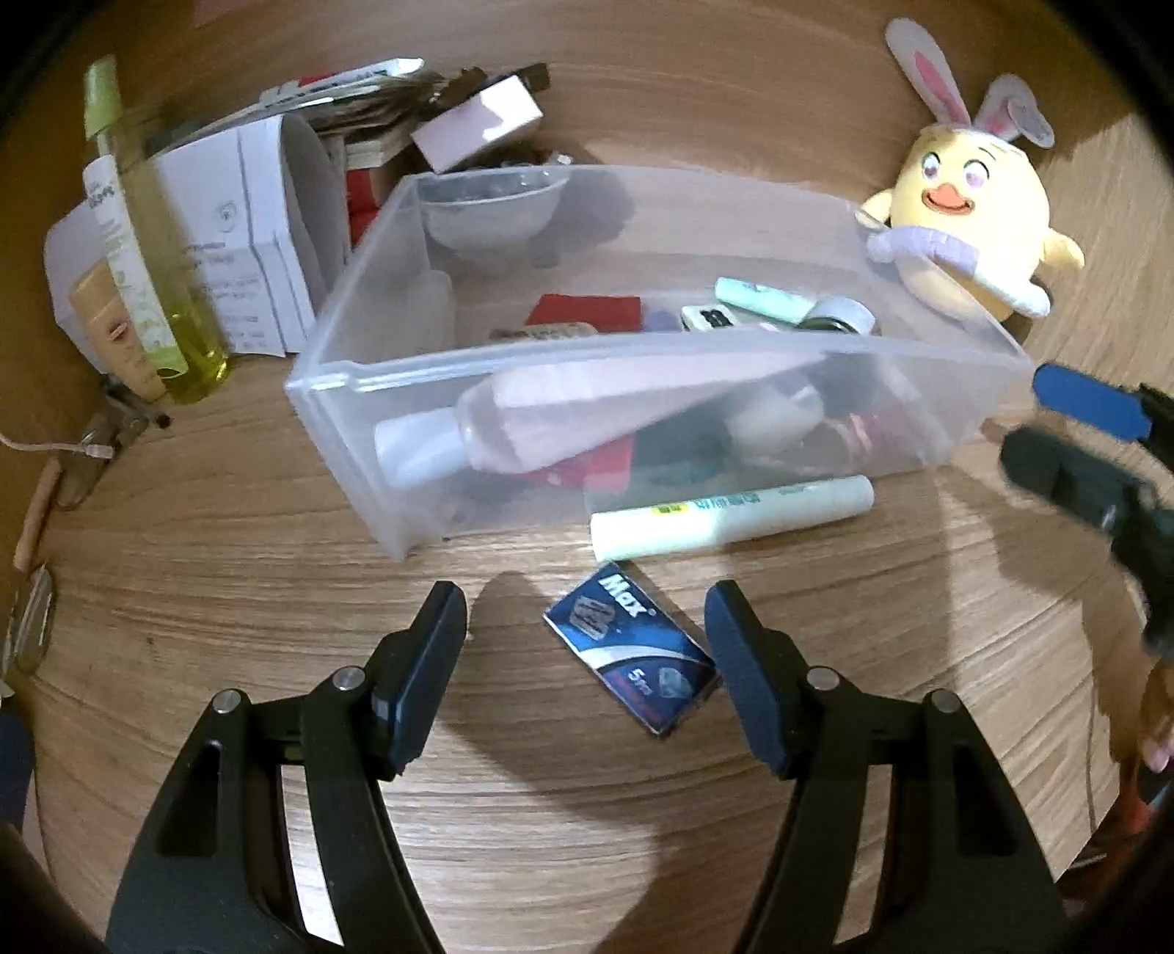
Horizontally, relative to the white tube at column 513, row 434, is the pale green tube at column 734, row 514 left or right in the picture? -> Right.
Is the width of the pale green tube at column 734, row 514 too great for fingers that open to 4 centimetres? -> No.
